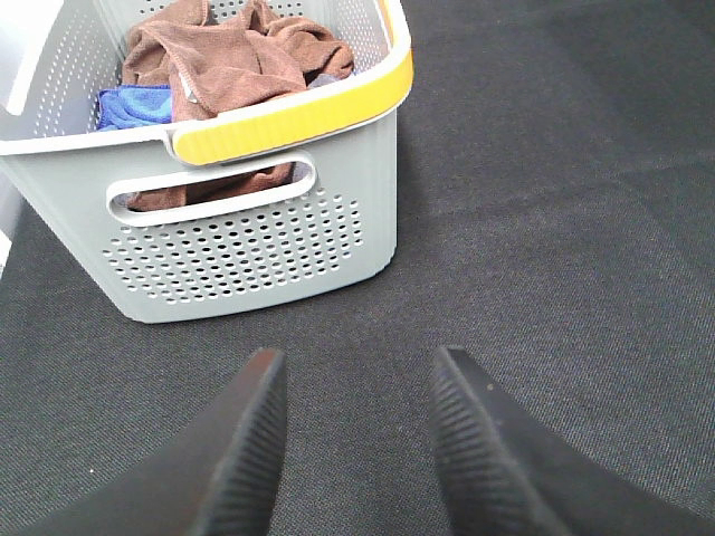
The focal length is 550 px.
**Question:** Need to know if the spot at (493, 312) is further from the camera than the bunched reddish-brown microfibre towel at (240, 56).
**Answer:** No

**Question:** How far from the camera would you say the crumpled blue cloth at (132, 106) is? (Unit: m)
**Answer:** Around 0.491 m

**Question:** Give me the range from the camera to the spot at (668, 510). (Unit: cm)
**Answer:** Around 6.4 cm

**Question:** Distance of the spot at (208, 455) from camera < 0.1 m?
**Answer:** Yes

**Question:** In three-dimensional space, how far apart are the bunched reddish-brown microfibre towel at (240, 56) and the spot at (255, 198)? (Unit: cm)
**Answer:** Around 23.8 cm

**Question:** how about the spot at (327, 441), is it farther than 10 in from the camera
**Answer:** Yes

